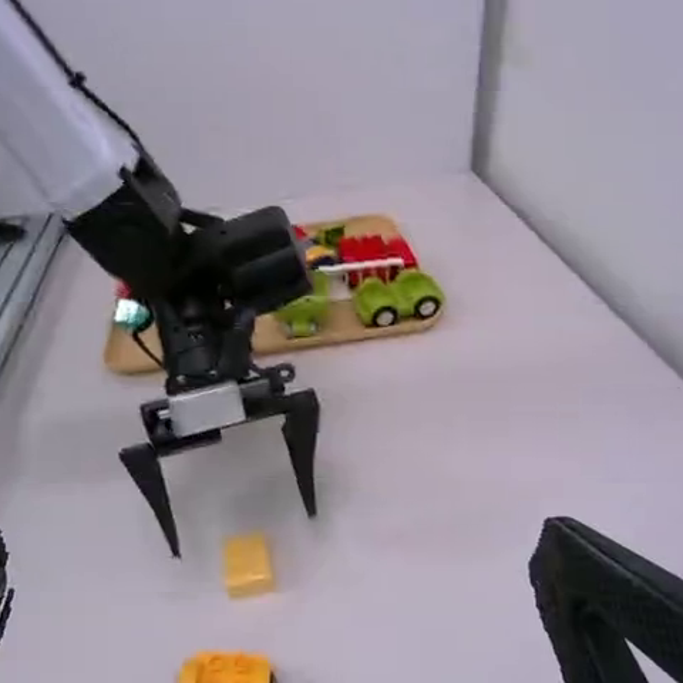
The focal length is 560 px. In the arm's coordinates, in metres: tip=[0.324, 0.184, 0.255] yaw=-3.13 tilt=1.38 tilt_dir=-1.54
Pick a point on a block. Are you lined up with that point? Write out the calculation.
Block: at (248, 565)
Spot straight below the gripper: below the picture
Offset right in the picture ≈ -0.046 m
Offset up in the picture ≈ 0.169 m
Picture right, in the arm's axes = (cos(yaw), sin(yaw)) = (cos(-3.13), sin(-3.13)) = (-1.000, -0.012)
Picture up, in the arm's axes = (-sin(yaw), cos(yaw)) = (0.012, -1.000)
Move = offset right × picture right + offset up × picture up = -0.046 × (-1.000, -0.012) + 0.169 × (0.012, -1.000) = (0.048, -0.168) m
New position = tip + move = (0.324, 0.184) + (0.048, -0.168) = (0.372, 0.016) m
Length of the move = √(0.048² + (-0.168)²) = 0.175 m
Lined up (within 0.02 m)? 0.175 ≥ 0.02, so no
